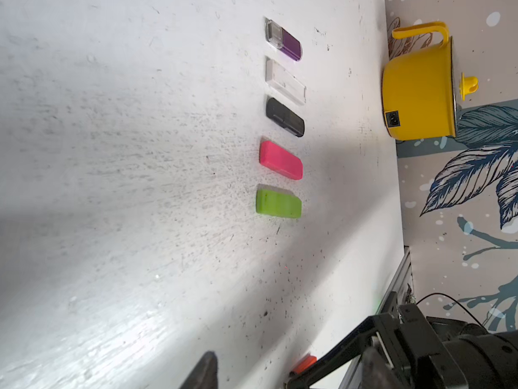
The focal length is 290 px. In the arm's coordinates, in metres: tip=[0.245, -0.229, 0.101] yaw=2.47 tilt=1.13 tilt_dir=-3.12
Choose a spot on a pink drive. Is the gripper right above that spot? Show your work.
Pink drive: at (277, 159)
Going straight down, the gripper lands at: (136, 324)
Error right in the image: about 0.105 m
Error up in the image: about 0.103 m
Image right, in the arm's axes = (cos(yaw), sin(yaw)) = (cos(2.47), sin(2.47)) = (-0.783, 0.622)
Image up, in the arm's axes = (-sin(yaw), cos(yaw)) = (-0.622, -0.783)
Move = error right * image right + error up * image up = 0.105 * (-0.783, 0.622) + 0.103 * (-0.622, -0.783) = (-0.146, -0.015) m
Goal = tip + move = (0.245, -0.229) + (-0.146, -0.015) = (0.099, -0.244) m
Distance to move = sqrt((-0.146)^2 + (-0.015)^2) = 0.147 m
Lined up (within 0.02 m)? 0.147 >= 0.02, so no
